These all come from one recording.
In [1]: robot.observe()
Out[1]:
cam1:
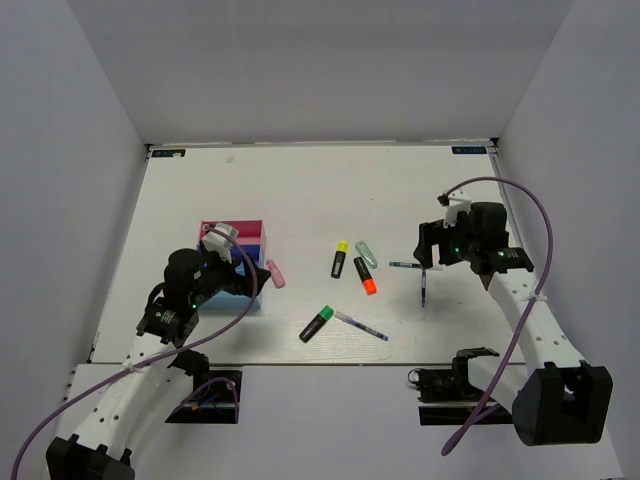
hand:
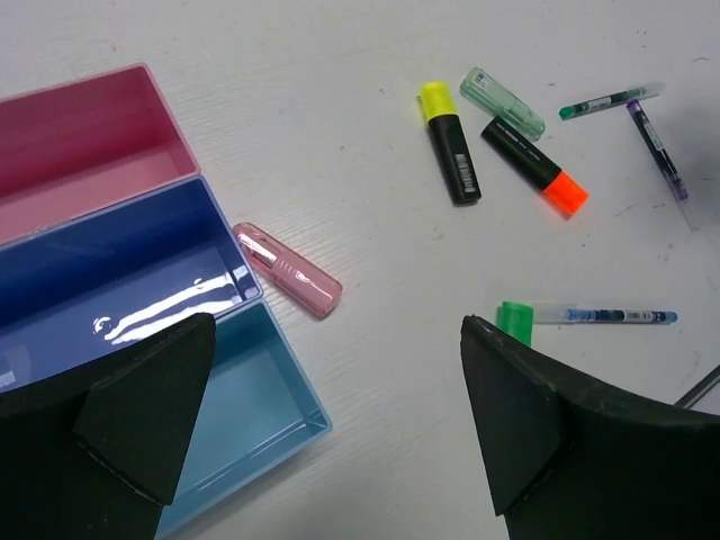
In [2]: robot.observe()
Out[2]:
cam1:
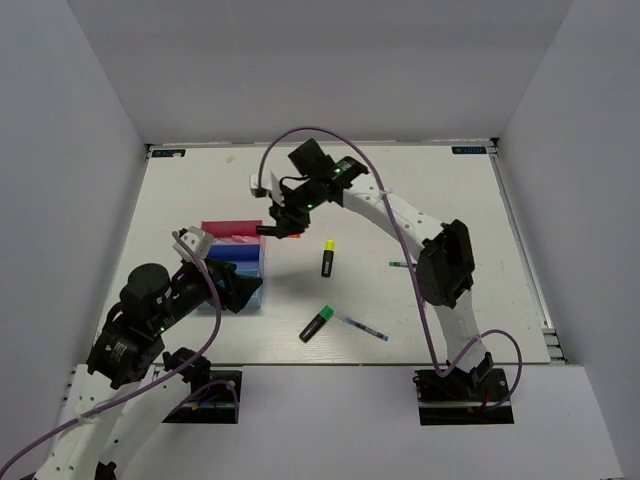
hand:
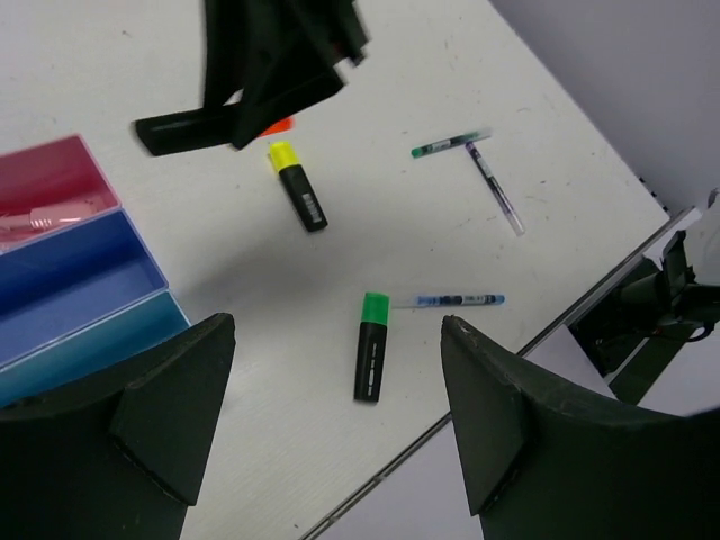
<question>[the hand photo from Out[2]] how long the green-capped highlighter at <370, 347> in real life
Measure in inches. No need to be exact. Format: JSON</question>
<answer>{"estimate_in": 4}</answer>
